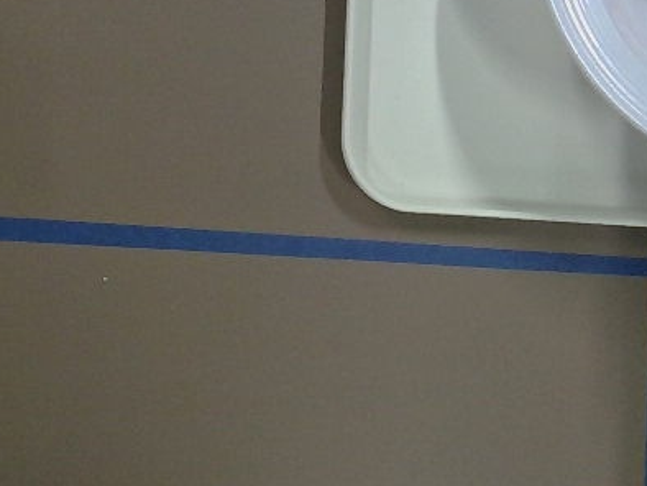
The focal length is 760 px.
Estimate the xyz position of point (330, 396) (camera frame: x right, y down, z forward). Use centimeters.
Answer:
(0.4, 7.3, 36.1)

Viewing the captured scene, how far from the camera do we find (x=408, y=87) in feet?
1.23

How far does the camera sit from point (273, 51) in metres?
0.36

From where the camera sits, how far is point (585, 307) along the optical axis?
398 mm

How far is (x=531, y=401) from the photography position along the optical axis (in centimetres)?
38.7

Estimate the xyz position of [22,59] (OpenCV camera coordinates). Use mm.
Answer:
(-129, -78, 331)

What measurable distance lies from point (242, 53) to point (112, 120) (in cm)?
6.7

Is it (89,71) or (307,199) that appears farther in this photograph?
(307,199)

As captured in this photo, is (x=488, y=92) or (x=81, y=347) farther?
(x=488, y=92)

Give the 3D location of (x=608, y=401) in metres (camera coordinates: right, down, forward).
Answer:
(0.150, 0.084, 0.398)

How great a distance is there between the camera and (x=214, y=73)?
35.2cm

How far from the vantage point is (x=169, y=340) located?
0.34 m

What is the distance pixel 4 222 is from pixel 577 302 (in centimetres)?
28.0

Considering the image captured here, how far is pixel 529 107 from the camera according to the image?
0.39 meters

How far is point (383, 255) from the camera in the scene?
1.214 ft

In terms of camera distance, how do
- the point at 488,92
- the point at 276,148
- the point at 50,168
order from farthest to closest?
the point at 488,92 > the point at 276,148 > the point at 50,168

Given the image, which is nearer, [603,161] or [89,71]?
[89,71]

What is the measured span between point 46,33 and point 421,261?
0.20 meters

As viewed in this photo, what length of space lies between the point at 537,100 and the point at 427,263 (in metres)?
0.10

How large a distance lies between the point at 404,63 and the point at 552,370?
0.569 ft

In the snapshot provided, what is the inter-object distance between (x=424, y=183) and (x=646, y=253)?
0.441 ft

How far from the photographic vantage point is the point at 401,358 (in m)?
0.37

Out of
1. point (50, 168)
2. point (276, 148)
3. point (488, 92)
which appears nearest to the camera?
point (50, 168)
